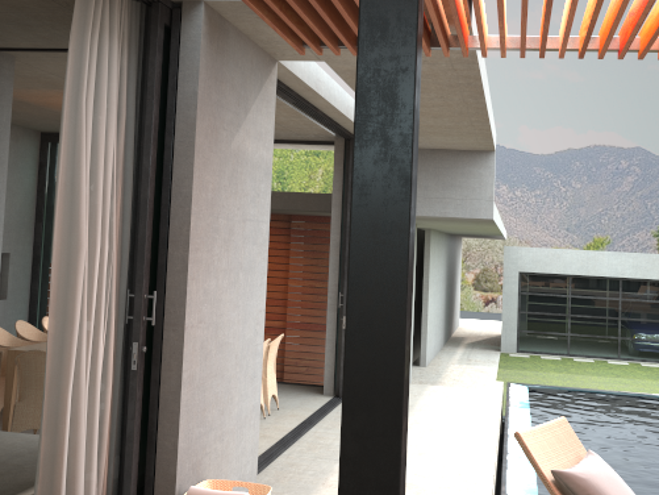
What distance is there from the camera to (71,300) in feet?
19.4

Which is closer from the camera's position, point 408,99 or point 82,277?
point 408,99

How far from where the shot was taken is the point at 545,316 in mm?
31455

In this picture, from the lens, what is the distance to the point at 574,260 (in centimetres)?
3120

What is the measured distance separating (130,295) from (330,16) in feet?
6.27

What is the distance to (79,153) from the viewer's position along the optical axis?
590cm

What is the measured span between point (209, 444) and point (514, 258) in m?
24.8

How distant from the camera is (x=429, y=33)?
6.92 metres

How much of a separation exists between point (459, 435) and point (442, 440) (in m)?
0.47

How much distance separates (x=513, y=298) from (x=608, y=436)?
18.3 meters

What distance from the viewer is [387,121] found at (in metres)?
2.39

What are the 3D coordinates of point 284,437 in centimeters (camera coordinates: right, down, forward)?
(-44, 183, 1150)

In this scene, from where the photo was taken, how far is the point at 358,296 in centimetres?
239

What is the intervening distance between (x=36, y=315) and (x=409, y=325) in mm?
14446

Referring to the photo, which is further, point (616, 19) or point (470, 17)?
point (470, 17)

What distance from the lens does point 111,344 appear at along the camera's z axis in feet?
21.0

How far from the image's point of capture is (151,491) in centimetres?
663

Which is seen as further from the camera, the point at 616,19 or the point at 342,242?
the point at 342,242

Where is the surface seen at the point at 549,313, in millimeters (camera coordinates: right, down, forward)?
(5710, 1690, 31425)

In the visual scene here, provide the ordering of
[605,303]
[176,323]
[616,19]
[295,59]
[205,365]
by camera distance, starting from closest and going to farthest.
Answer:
[616,19] → [176,323] → [205,365] → [295,59] → [605,303]

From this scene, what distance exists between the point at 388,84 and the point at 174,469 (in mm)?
4600

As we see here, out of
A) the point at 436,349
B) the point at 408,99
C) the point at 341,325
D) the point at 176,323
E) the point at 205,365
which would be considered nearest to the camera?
the point at 408,99

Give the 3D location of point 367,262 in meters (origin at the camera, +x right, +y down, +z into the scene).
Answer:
(0.08, 0.03, 2.39)
